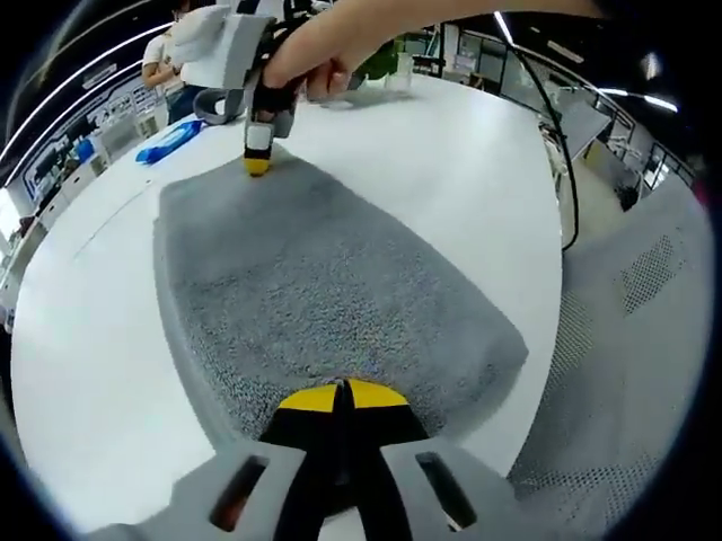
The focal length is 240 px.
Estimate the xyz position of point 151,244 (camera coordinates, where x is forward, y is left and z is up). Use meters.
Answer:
(0.195, 0.223, 0.034)

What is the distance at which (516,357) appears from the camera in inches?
4.87

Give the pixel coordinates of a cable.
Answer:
[566,157]

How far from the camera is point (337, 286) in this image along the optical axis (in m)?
0.145

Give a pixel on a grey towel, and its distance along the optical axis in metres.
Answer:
[327, 282], 0.147 metres

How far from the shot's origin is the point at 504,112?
0.618 metres

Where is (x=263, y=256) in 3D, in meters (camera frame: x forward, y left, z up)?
(0.160, 0.062, 0.013)

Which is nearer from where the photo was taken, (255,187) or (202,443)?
(202,443)

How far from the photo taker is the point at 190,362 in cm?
11.5

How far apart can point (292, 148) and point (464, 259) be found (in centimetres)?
27.1

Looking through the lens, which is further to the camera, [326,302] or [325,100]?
[325,100]

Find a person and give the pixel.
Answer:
(169, 68)

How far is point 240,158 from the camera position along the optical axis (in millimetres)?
271

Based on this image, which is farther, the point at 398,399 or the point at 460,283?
the point at 460,283

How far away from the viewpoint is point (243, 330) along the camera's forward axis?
126 mm

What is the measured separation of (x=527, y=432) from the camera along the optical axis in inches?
3.85

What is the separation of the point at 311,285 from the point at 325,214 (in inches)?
2.76

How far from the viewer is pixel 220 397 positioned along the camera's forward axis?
4.01 inches

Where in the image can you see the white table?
(79, 338)

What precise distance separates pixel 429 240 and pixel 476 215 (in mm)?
73

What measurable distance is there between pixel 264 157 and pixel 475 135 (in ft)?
1.307
